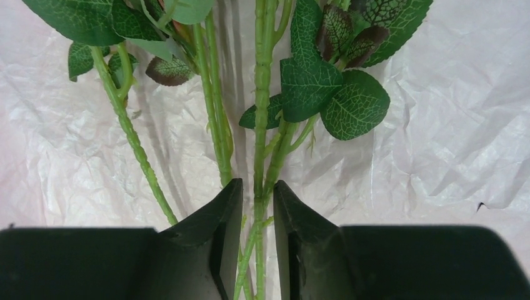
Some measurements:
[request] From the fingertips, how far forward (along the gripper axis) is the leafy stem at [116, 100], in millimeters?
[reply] around 26 mm
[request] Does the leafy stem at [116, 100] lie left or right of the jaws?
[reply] left
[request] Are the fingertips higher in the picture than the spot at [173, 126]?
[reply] no
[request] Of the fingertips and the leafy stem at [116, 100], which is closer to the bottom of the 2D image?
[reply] the fingertips
